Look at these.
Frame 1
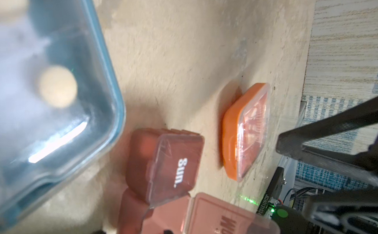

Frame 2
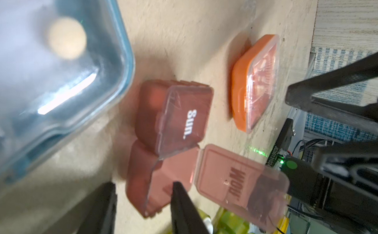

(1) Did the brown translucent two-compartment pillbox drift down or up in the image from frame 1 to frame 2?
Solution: Up
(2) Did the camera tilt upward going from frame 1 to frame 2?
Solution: No
